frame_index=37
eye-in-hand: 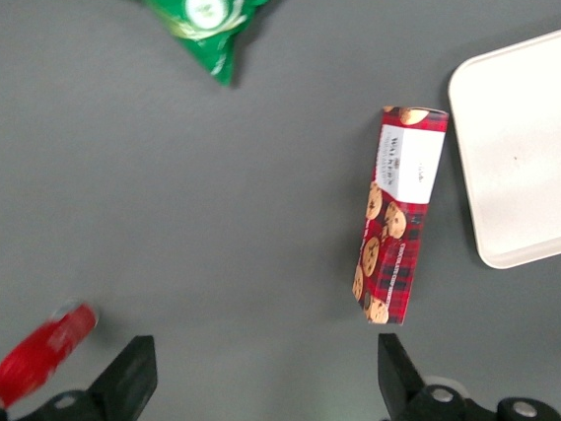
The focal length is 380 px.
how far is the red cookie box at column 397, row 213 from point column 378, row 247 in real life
about 55mm
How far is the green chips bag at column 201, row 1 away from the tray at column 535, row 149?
about 419mm
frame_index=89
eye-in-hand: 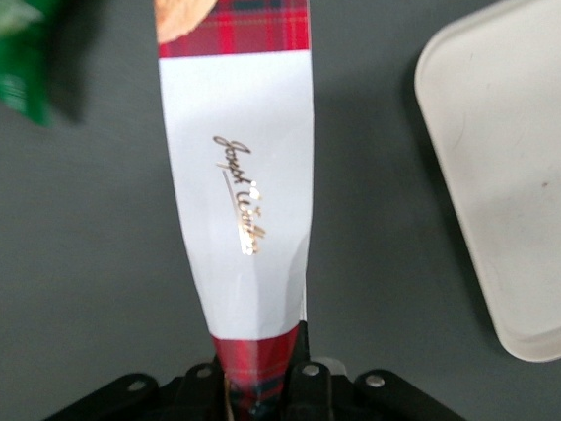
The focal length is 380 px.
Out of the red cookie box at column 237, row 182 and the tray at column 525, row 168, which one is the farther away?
the tray
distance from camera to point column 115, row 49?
about 238mm
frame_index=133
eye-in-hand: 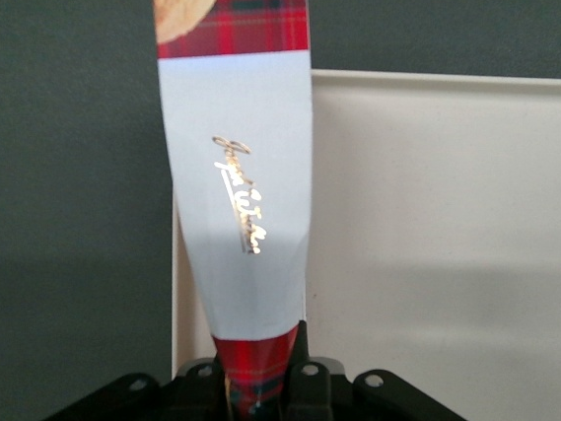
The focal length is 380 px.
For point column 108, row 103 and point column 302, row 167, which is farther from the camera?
point column 108, row 103
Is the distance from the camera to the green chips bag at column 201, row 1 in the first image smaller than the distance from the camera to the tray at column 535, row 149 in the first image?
yes
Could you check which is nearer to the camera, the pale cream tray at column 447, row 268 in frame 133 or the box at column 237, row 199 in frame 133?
the box
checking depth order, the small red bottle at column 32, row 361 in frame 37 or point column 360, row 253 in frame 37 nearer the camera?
the small red bottle at column 32, row 361 in frame 37
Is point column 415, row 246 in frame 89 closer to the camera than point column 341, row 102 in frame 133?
no
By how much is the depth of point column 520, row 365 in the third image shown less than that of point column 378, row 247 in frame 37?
215mm
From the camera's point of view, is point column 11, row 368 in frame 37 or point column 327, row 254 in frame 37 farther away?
point column 327, row 254 in frame 37
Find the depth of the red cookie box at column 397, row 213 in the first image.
about 393mm
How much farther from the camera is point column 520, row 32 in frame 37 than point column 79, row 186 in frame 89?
163mm
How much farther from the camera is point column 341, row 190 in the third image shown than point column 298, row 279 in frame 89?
111mm
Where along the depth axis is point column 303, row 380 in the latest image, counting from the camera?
about 111mm
